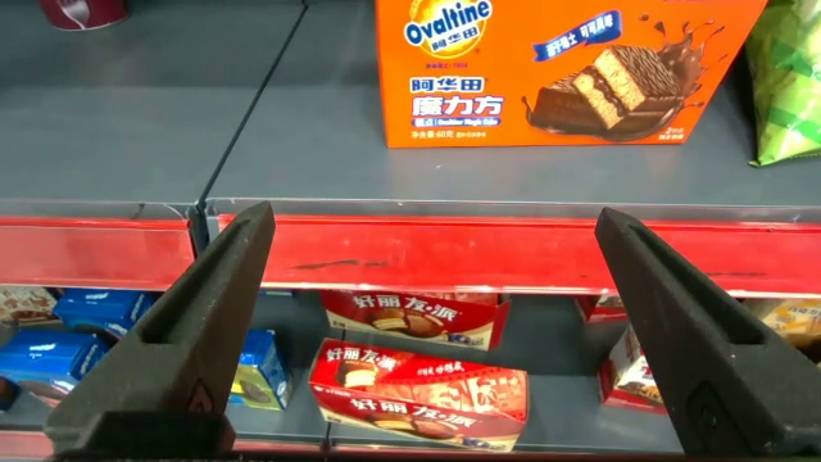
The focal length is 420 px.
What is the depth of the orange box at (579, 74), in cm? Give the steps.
True size ~ 17.6 cm
Edges: (380, 74), (724, 74)
Size in pixels = 724 - 380 = 344 px
Distance from the camera = focal length * true size / size in pixels = 420 * 17.6 / 344 = 21.5 cm
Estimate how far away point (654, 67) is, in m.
0.210
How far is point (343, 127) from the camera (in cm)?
26.8
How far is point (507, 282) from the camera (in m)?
0.217
